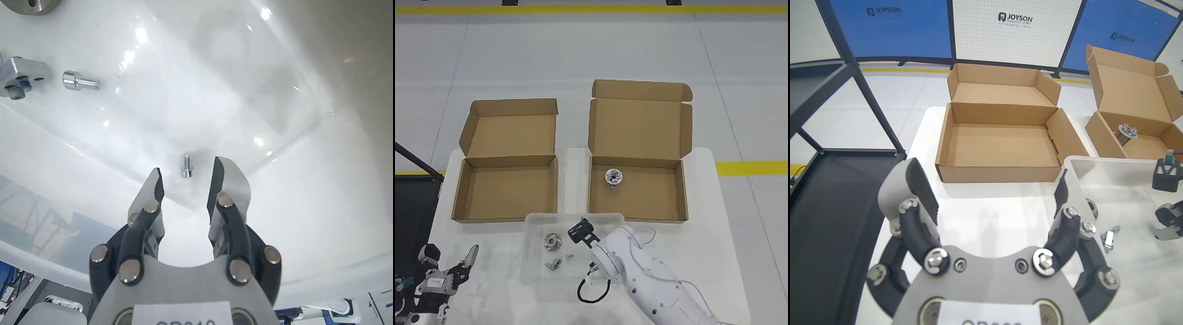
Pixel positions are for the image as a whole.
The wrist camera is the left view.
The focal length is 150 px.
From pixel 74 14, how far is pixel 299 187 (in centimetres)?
24.3

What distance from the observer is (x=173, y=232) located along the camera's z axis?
9.09 inches

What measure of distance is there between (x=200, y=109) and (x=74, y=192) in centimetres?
19.9

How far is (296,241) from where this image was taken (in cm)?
22.6

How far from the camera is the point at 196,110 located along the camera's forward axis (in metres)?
0.12

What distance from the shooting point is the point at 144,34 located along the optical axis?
0.288 feet

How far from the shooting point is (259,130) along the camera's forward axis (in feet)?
0.40

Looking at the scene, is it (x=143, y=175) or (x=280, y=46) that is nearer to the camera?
(x=280, y=46)

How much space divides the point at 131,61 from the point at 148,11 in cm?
3.1

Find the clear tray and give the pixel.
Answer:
(276,92)

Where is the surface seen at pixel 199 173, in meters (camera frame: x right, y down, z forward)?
(0.006, 0.015, 0.156)

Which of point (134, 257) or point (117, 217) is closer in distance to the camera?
point (134, 257)

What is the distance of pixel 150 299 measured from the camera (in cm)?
4.9

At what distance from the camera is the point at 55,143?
0.475 ft

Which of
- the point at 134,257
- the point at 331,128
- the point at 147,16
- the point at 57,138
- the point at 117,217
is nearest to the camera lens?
the point at 134,257

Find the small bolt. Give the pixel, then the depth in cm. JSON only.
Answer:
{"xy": [186, 168], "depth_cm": 14.7}

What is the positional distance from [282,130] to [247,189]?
2.57 inches

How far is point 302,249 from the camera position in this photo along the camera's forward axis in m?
0.24

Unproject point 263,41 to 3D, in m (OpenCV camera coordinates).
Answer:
(0.044, -0.074, 0.087)
